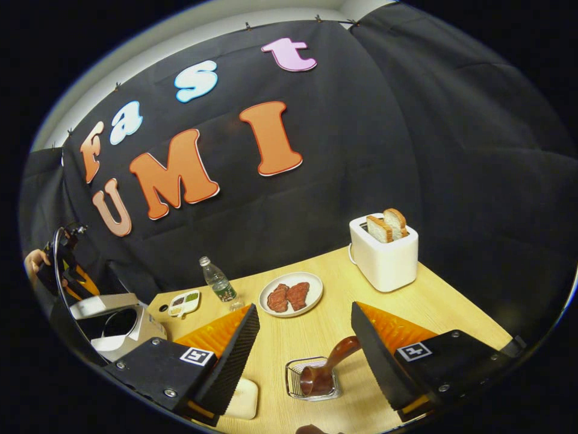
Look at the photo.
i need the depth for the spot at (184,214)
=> Around 67.8cm.
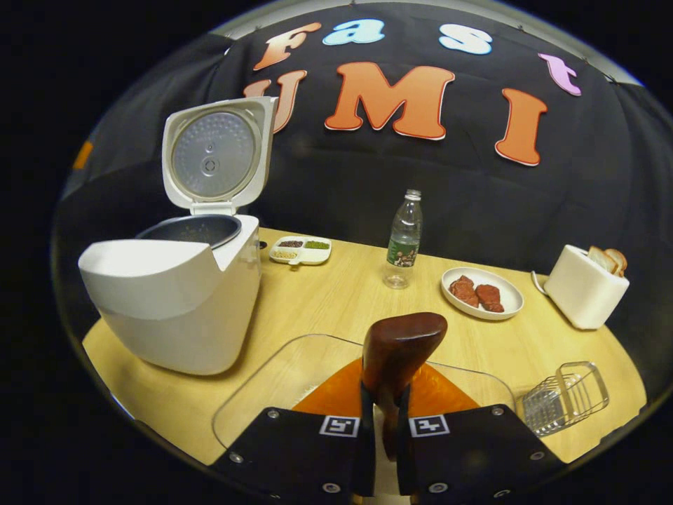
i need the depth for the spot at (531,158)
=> Around 42.7cm.
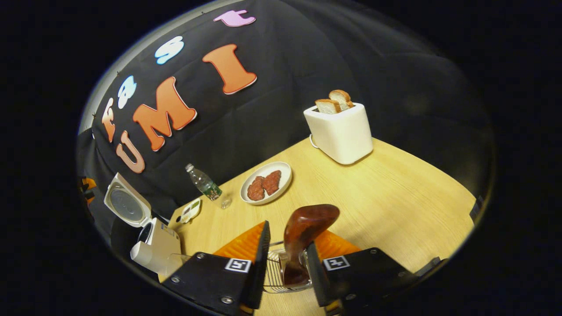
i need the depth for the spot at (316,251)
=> Around 8.0cm.
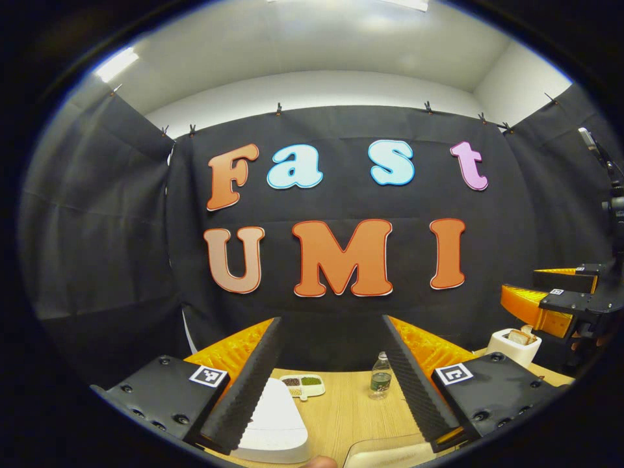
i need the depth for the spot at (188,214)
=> Around 94.9cm.
